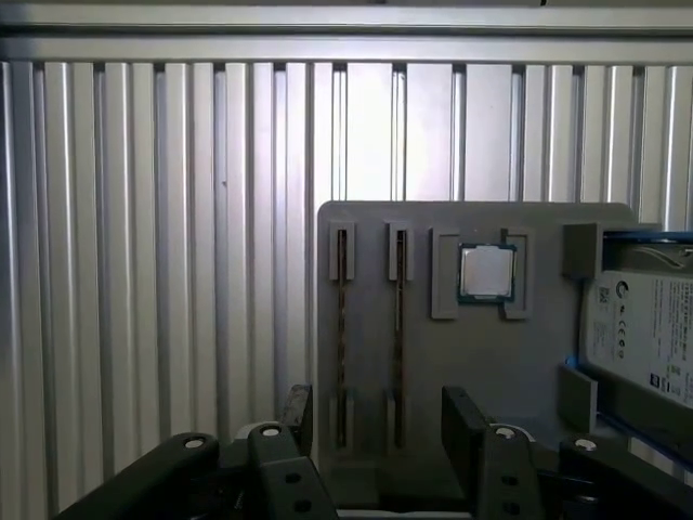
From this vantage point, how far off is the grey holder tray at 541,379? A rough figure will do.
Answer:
Around 28 centimetres.
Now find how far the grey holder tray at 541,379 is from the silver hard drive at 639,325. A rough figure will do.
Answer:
Around 8 centimetres.
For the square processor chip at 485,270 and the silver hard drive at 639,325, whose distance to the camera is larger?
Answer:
The square processor chip.
